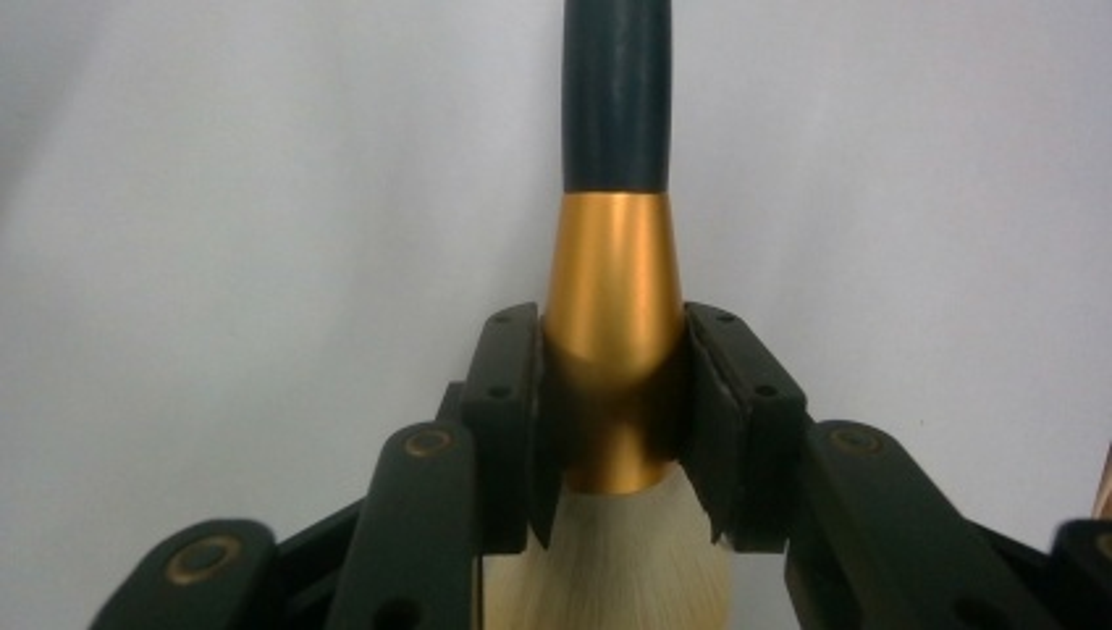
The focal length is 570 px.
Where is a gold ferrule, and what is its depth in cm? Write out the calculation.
Position in the image: (615, 374)
Endpoints: (615, 192), (615, 492)
Span in pixels = 492 - 192 = 300 px
Actual span ≈ 4.2 cm
Depth = focal length × actual span / span in pixels = 570 × 4.2 / 300 = 8.0 cm
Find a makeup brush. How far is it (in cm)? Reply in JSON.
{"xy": [630, 570], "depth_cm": 8.0}
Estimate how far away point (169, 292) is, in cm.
12.4
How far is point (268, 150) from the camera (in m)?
0.131
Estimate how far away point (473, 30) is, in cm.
14.4
